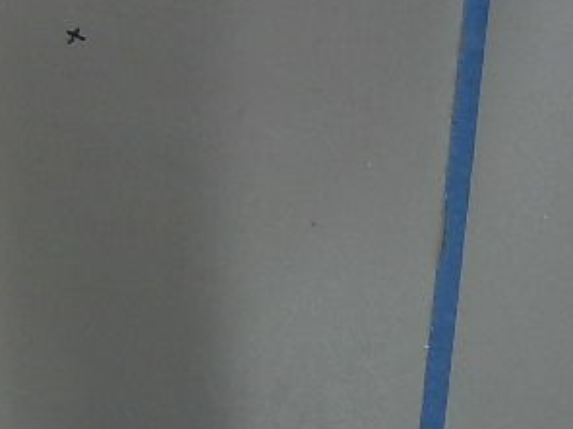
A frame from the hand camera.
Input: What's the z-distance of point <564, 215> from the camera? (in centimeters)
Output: 38
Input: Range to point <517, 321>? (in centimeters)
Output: 39
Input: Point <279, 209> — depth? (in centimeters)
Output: 38
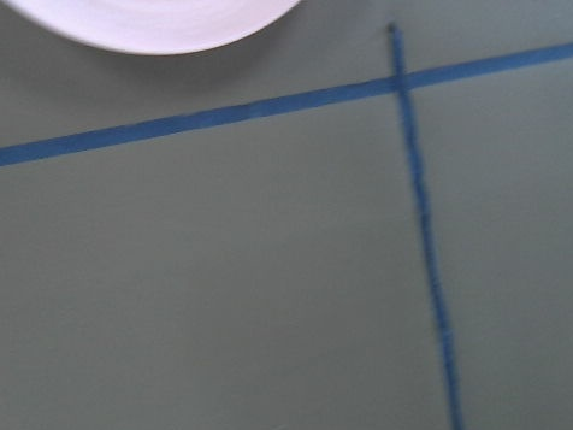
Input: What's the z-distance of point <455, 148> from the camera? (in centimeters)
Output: 37
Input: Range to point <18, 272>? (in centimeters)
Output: 32
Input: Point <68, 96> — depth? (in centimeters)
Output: 32
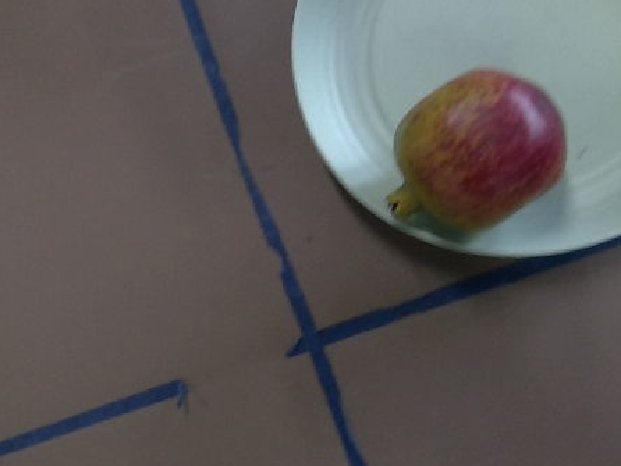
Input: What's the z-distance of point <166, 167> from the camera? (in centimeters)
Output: 41
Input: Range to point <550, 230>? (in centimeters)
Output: 33
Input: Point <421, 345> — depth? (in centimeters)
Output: 37
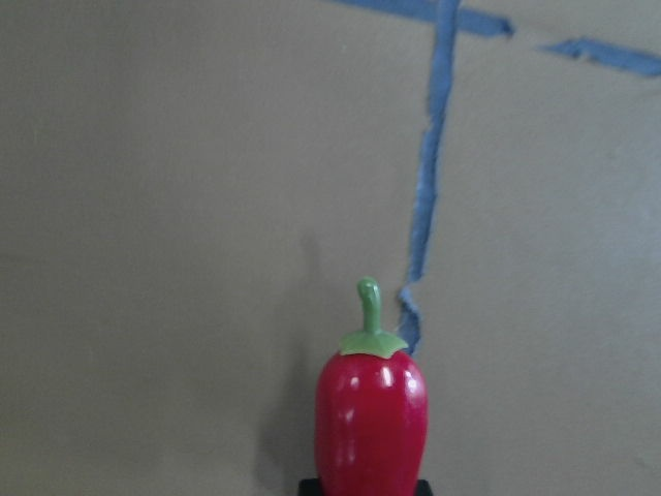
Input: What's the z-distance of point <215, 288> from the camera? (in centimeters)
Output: 17
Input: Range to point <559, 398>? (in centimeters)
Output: 19
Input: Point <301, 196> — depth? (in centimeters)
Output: 18
